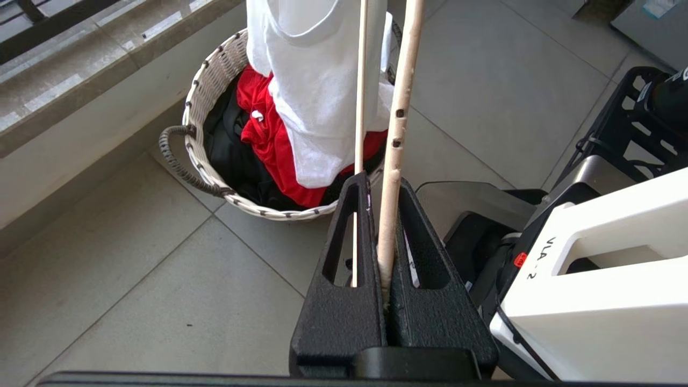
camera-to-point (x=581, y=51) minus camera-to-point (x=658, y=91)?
Close to 69.6 centimeters.

